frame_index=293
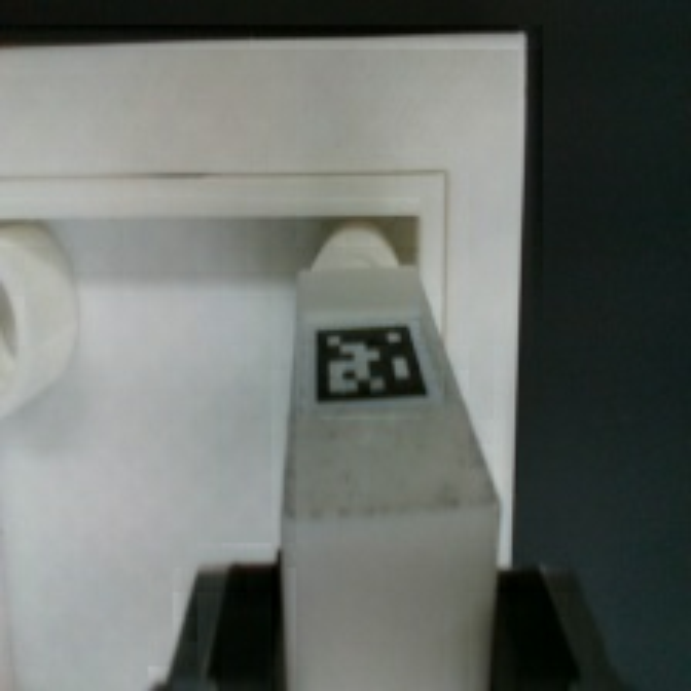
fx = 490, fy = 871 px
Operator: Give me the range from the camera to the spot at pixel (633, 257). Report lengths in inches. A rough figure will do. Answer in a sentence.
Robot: The spot at pixel (633, 257) sits about 6 inches away.
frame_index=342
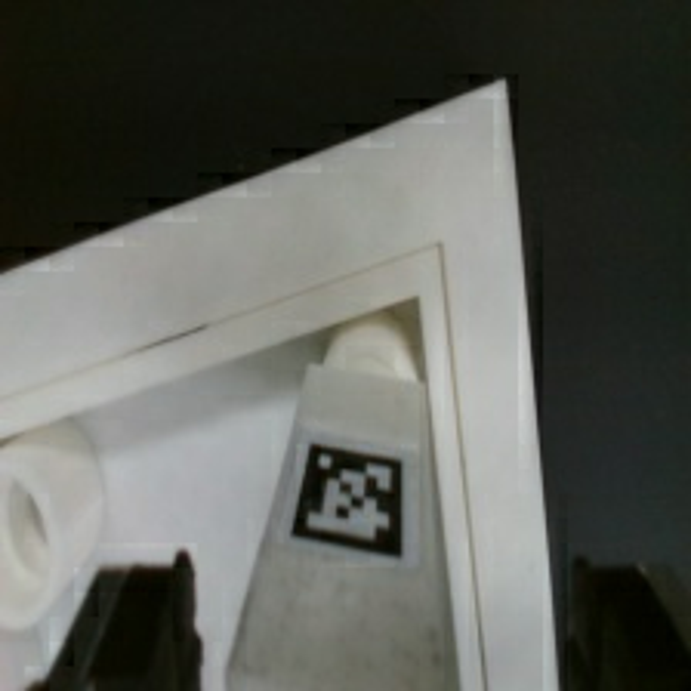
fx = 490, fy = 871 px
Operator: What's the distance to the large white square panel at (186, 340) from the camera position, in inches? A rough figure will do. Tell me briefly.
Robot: Estimated at 5 inches.
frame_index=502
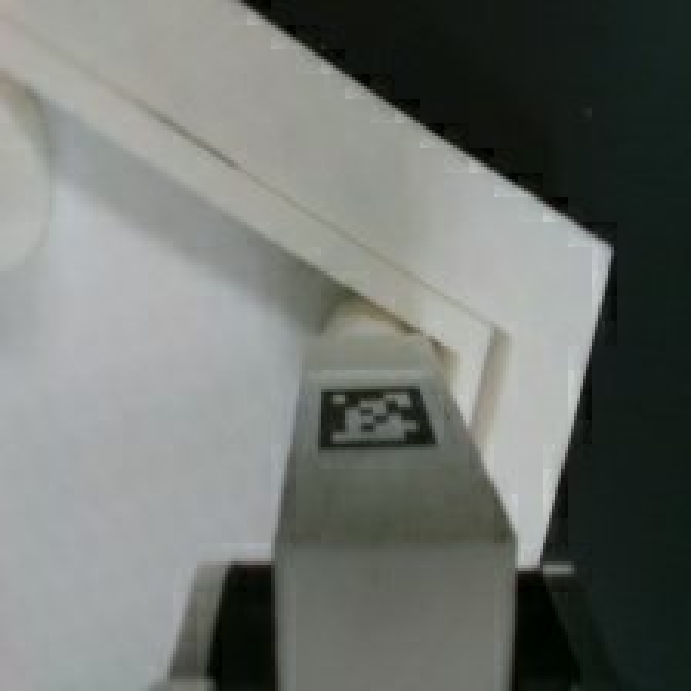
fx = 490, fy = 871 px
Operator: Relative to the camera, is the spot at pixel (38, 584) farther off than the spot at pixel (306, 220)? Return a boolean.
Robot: true
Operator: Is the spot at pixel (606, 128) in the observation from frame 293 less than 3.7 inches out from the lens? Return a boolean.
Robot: false
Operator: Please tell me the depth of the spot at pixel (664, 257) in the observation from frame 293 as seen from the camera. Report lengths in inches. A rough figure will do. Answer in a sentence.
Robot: It's about 6 inches away.
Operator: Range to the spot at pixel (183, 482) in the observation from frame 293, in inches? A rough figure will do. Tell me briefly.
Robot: Somewhere near 7 inches.
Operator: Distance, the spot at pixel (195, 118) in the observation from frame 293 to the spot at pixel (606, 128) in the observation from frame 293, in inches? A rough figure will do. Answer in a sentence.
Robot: It comes to 5 inches.
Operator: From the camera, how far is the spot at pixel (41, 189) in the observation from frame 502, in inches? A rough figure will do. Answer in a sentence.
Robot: The spot at pixel (41, 189) in the observation from frame 502 sits about 5 inches away.
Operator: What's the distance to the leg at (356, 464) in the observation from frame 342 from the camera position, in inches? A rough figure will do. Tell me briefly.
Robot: Close to 4 inches.
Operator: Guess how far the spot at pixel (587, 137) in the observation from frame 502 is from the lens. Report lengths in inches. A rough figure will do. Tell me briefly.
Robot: Somewhere near 6 inches.
